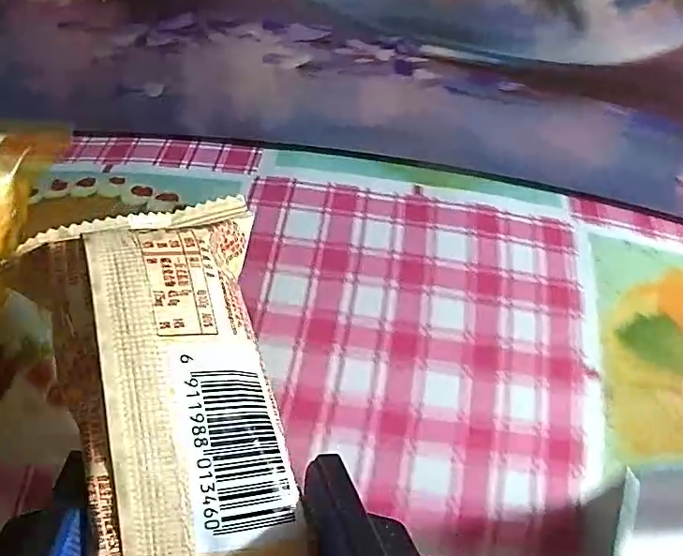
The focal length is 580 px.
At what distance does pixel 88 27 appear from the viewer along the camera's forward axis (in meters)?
0.199

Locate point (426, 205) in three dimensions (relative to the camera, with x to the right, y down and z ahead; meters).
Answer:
(0.032, -0.027, 0.213)

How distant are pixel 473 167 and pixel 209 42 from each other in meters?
0.111

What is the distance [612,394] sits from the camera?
173mm

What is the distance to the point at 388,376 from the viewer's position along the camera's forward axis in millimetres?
175

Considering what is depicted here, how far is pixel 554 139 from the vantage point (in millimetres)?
205

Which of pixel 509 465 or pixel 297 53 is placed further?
pixel 297 53

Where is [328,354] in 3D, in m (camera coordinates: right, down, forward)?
(-0.004, 0.024, 0.178)

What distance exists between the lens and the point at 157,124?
0.744 ft

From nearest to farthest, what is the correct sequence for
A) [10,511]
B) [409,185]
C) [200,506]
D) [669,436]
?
[200,506] → [10,511] → [669,436] → [409,185]

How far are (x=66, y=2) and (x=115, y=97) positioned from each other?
4.7cm

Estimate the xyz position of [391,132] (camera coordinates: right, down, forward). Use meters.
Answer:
(0.021, -0.055, 0.216)

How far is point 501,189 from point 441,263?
0.046m

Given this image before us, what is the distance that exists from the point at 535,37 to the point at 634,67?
4.0cm

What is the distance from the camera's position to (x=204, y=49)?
203 mm

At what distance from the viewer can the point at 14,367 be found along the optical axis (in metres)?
0.170

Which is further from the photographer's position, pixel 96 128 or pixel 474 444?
pixel 96 128

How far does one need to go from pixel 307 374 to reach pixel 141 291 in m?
0.074

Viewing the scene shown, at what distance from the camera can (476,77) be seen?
0.643 feet

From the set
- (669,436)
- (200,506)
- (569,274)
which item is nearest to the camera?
(200,506)

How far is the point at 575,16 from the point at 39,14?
206 mm

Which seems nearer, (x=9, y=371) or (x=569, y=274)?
(x=9, y=371)

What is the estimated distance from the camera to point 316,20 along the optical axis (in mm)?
191
